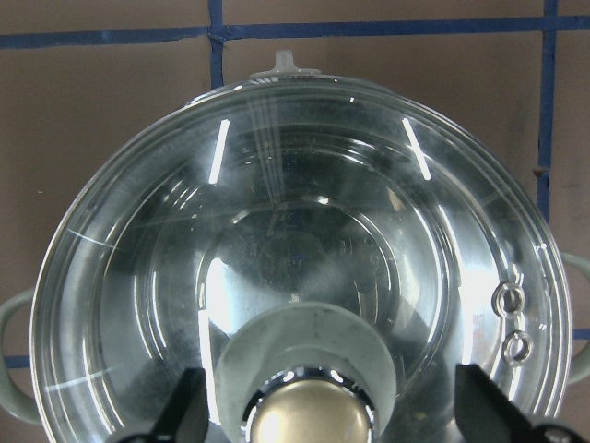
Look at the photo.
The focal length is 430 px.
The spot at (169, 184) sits 200 millimeters from the camera.
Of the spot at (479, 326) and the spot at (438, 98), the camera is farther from the spot at (438, 98).
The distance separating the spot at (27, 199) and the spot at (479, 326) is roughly 316 millimeters.
